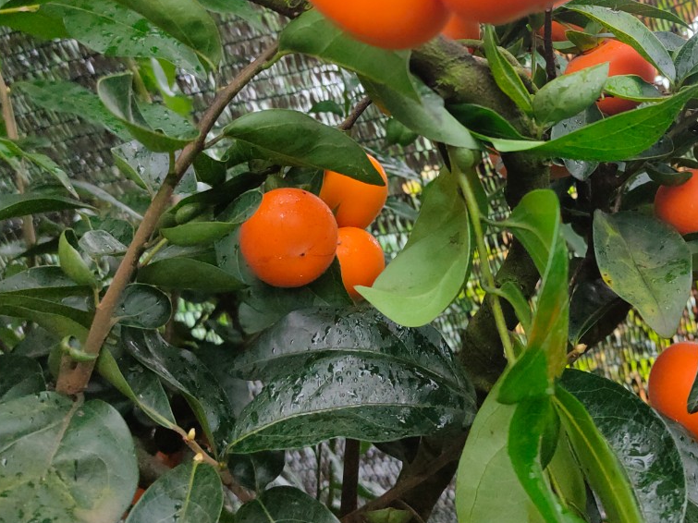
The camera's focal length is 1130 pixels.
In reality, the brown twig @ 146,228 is 0.2 in wide.
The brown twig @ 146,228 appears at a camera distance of 12.8 in.
